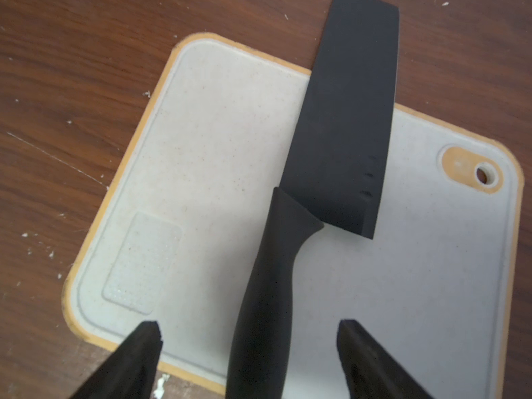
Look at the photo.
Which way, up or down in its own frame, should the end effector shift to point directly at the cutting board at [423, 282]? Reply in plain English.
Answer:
It's down in the gripper's frame.
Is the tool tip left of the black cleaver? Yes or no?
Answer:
yes
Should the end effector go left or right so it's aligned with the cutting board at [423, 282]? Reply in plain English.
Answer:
Right, as far as I can tell.
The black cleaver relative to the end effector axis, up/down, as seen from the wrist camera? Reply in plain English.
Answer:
The black cleaver is 22 millimeters up.
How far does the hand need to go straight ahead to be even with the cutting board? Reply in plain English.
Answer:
Looks like 46 millimeters.
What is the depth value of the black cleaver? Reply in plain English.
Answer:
Roughly 153 millimeters from the viewpoint.
